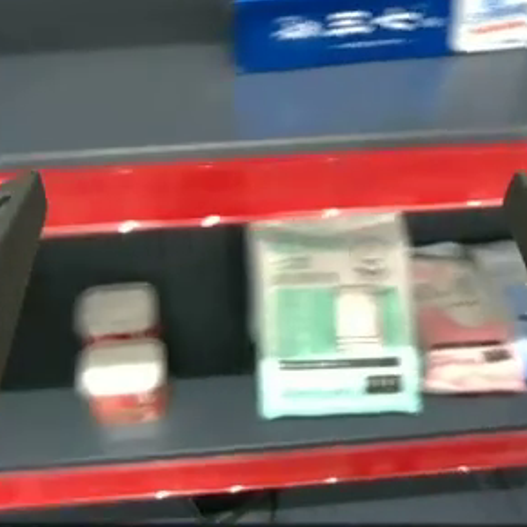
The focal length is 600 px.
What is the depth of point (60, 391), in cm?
66.4
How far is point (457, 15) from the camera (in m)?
0.404
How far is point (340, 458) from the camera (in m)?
0.628
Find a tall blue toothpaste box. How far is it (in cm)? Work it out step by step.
Location: (353, 15)
Endpoints: (234, 25), (452, 9)
Apparent size = sqrt((452 - 234)^2 + (25 - 9)^2) = 219 px
True size: about 14.7 cm
Distance from the camera = focal length * true size / apparent size = 600 * 14.7 / 219 = 40.3 cm
